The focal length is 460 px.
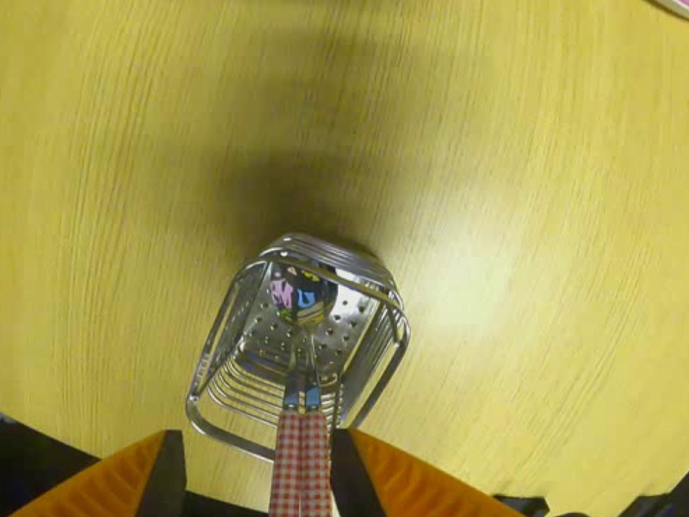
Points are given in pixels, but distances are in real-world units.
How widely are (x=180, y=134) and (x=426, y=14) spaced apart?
0.556 ft

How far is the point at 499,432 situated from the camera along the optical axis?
0.281m

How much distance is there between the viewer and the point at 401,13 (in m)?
0.229

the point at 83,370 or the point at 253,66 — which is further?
the point at 83,370

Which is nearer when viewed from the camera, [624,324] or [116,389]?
[624,324]

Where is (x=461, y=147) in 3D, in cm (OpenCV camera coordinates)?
(6.7, -7.0, 24.4)

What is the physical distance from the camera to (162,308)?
0.279 metres

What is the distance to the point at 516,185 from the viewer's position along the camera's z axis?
24.7cm

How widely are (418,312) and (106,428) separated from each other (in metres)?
0.262

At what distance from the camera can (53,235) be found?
27.4cm

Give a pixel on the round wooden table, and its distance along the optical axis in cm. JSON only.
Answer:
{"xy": [471, 164], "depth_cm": 24.6}

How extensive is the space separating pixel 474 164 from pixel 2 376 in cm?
41.7

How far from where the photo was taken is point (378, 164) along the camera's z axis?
0.820ft

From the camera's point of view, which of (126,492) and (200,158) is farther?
(200,158)

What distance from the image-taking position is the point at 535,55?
228 millimetres

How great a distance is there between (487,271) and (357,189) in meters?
0.092

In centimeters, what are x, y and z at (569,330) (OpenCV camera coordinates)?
(14.5, 5.0, 26.3)

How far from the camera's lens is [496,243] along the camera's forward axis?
255 millimetres

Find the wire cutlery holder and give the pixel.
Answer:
[362, 324]
